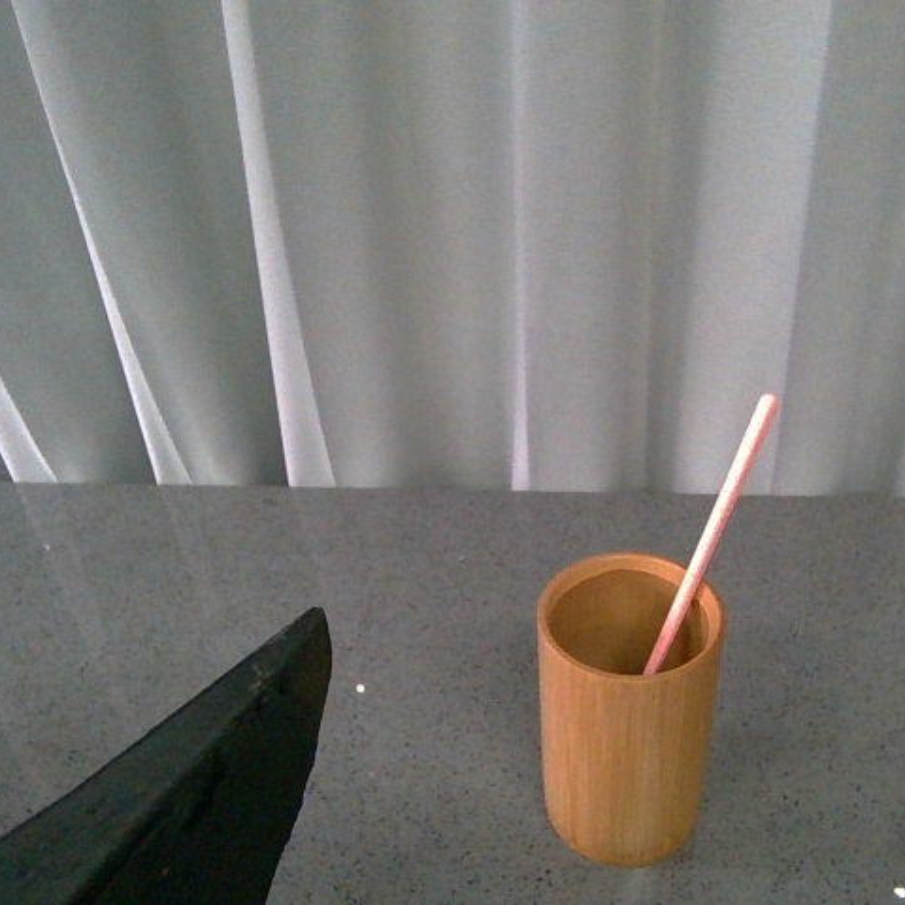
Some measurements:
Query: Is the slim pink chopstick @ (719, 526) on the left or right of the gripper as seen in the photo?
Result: Right.
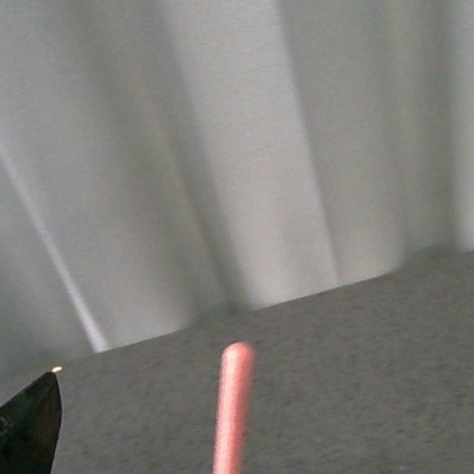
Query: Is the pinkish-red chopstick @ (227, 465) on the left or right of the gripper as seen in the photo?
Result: Left.
